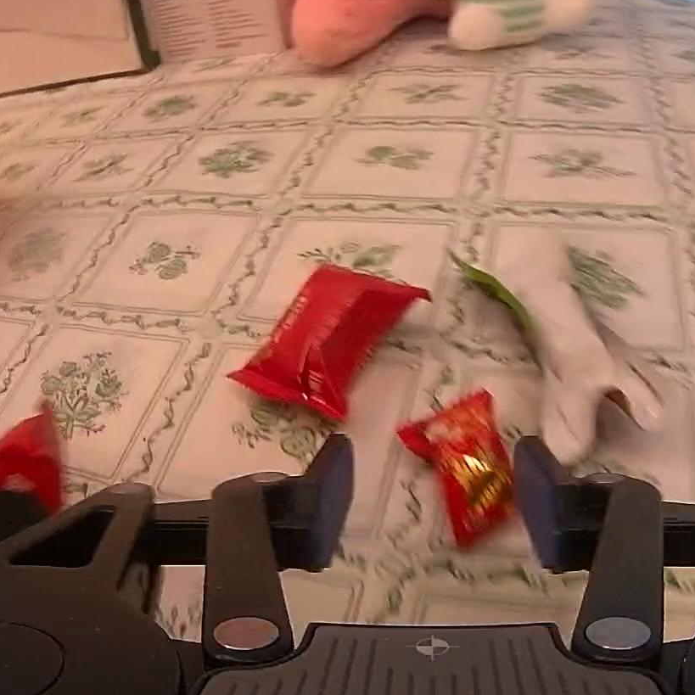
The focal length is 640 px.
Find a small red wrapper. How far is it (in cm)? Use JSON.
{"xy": [327, 333], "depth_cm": 21.8}
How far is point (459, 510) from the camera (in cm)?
18.1
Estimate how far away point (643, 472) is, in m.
0.20
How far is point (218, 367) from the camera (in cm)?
24.7
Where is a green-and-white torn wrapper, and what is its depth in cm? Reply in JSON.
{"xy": [585, 361], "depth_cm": 20.3}
